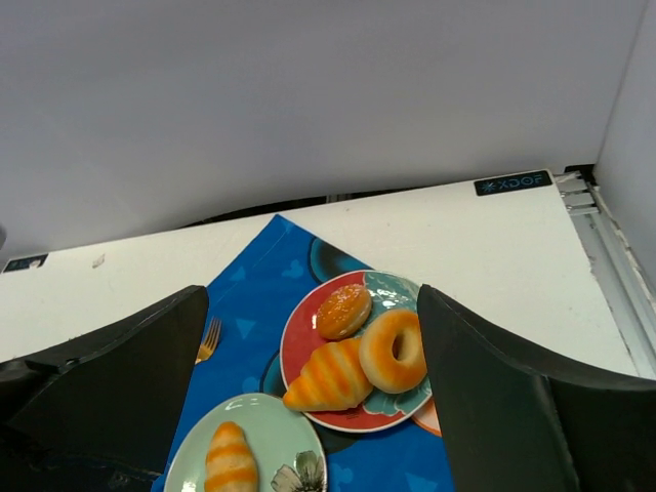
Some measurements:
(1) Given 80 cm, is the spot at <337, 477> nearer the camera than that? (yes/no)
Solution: yes
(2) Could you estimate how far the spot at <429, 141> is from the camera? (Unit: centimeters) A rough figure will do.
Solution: Depth: 61 cm.
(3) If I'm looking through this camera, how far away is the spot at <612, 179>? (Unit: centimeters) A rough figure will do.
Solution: I'd say 56 cm.
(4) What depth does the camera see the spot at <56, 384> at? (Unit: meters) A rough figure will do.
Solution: It's roughly 0.07 m from the lens.
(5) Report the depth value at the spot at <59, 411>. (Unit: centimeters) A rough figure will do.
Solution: Roughly 7 cm.
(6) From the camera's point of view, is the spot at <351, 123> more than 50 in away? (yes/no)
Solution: no
